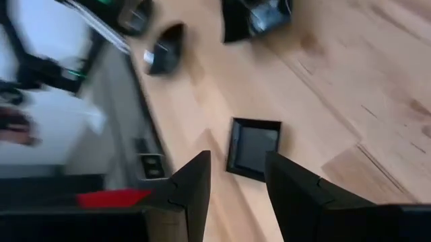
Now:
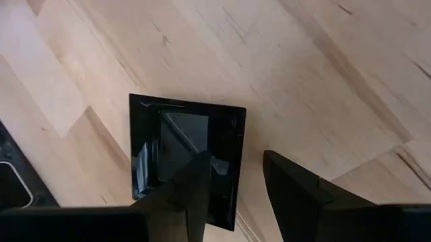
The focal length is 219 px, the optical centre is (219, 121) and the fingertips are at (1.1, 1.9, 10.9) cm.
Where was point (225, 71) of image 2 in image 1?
[277, 108]
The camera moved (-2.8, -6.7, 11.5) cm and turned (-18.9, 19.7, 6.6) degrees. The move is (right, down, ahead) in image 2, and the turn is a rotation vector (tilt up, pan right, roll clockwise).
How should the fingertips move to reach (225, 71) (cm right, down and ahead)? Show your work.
In image 1: (277, 108)
Lens distortion: small
Without the rotation = (277, 108) rotated by (18.9, -19.7, -6.6) degrees = (195, 30)
Shift in y = 30 - 71 = -41 px
Pixels from centre = 30 - 121 = -91 px
Depth = (focal length * move down - pixels from centre * move ahead) / shift = (219 * (-6.7) - (-91) * 11.5) / (-41) = (-1467.3 - (-1046.5)) / (-41) = -420.8 / (-41) = 10.3 cm
Right of the camera = (x - centre x) * depth / focal length = (225 - 219) * 10.3 / 219 = 0.3 cm
Down from the camera = (y - centre y) * depth / focal length = (71 - 121) * 10.3 / 219 = -2.4 cm
From the fingertips = (right, down, depth) - fingertips = (0.3, -2.4, 10.3) - (1.1, 1.9, 10.9) = (-0.8, -4.3, -0.6) cm
If I closed now, would that point be between the fingertips? no
